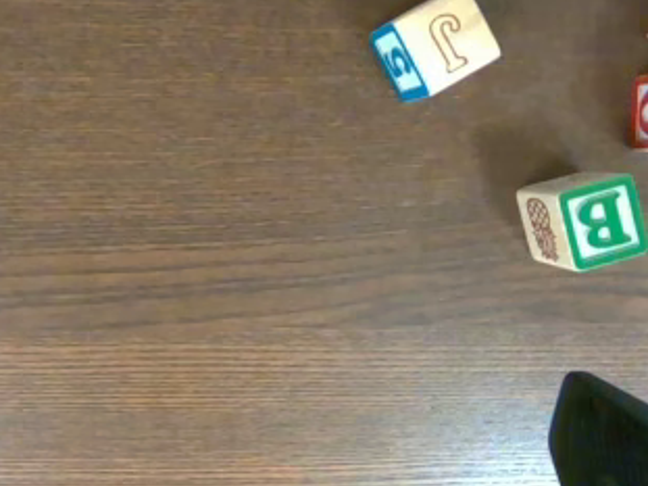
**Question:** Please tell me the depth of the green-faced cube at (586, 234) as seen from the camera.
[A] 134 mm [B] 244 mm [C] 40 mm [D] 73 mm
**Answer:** [B] 244 mm

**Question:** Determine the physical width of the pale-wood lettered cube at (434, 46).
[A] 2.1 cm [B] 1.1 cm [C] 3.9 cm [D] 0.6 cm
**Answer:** [C] 3.9 cm

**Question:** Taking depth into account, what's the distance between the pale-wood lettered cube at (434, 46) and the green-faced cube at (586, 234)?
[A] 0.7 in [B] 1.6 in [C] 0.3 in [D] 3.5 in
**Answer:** [D] 3.5 in

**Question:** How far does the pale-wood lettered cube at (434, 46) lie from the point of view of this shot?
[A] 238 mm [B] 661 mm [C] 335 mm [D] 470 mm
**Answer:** [A] 238 mm

